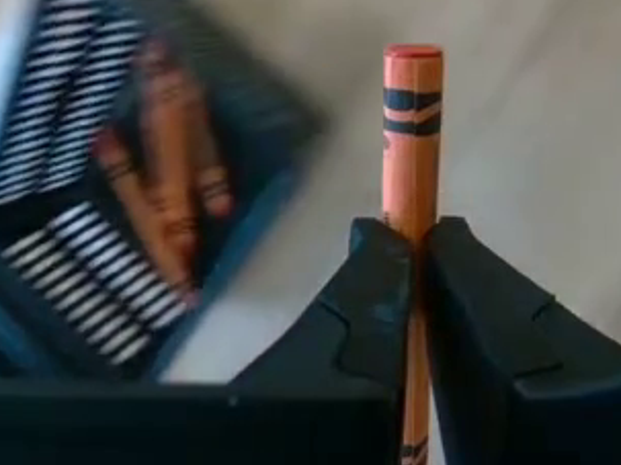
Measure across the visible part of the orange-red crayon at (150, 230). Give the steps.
True span ≈ 8.9 cm
Opposite edges: (99, 131), (189, 305)
Apparent span = √((189 − 99)² + (305 − 131)²) = 196 px
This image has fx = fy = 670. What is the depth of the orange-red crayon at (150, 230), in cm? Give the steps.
Depth = focal length × true span ÷ apparent span = 670 × 8.9 ÷ 196 = 30.4 cm
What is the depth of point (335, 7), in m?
0.232
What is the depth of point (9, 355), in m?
0.394
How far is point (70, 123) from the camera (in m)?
0.283
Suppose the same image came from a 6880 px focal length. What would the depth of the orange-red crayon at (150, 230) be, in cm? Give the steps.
Depth = focal length × true span ÷ apparent span = 6880 × 8.9 ÷ 196 = 312.4 cm
